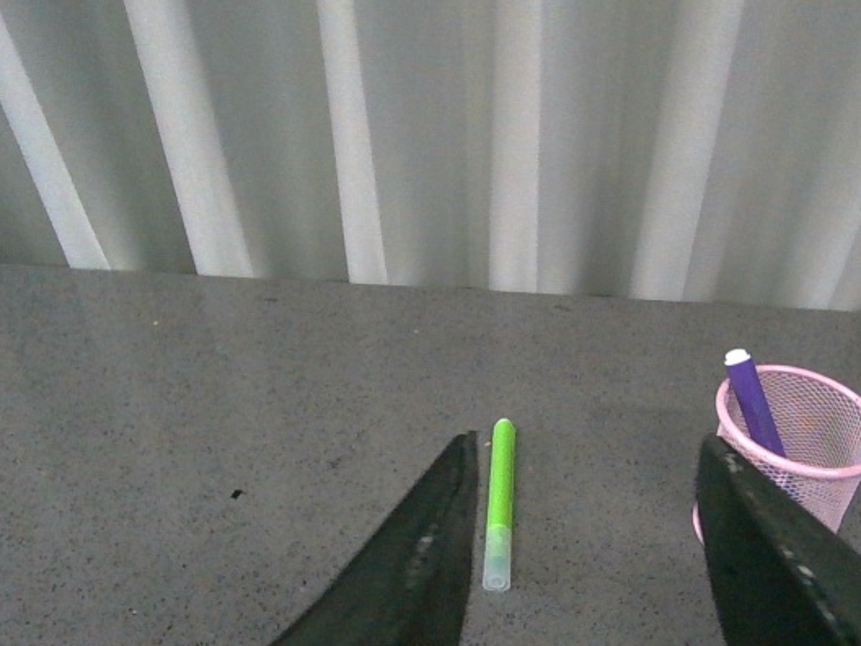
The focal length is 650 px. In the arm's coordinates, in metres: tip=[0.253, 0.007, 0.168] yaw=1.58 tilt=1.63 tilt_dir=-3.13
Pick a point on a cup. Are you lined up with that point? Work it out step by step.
Cup: at (803, 447)
Where the gripper would land, going straight down: below the image
Error right in the image ~ 0.175 m
Error up in the image ~ 0.251 m
Image right, in the arm's axes = (cos(yaw), sin(yaw)) = (cos(1.58), sin(1.58)) = (-0.009, 1.000)
Image up, in the arm's axes = (-sin(yaw), cos(yaw)) = (-1.000, -0.009)
Move = error right * image right + error up * image up = 0.175 * (-0.009, 1.000) + 0.251 * (-1.000, -0.009) = (-0.253, 0.173) m
Goal = tip + move = (0.253, 0.007) + (-0.253, 0.173) = (0.000, 0.180) m
Length of the move = sqrt((-0.253)**2 + 0.173**2) = 0.306 m
Lined up (within 0.02 m)? 0.306 >= 0.02, so no
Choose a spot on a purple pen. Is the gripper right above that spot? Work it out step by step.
Purple pen: at (752, 407)
Where the gripper would land, going straight down: below the image
Error right in the image ~ 0.125 m
Error up in the image ~ 0.226 m
Image right, in the arm's axes = (cos(yaw), sin(yaw)) = (cos(1.58), sin(1.58)) = (-0.009, 1.000)
Image up, in the arm's axes = (-sin(yaw), cos(yaw)) = (-1.000, -0.009)
Move = error right * image right + error up * image up = 0.125 * (-0.009, 1.000) + 0.226 * (-1.000, -0.009) = (-0.227, 0.123) m
Goal = tip + move = (0.253, 0.007) + (-0.227, 0.123) = (0.026, 0.130) m
Length of the move = sqrt((-0.227)**2 + 0.123**2) = 0.258 m
Lined up (within 0.02 m)? 0.258 >= 0.02, so no
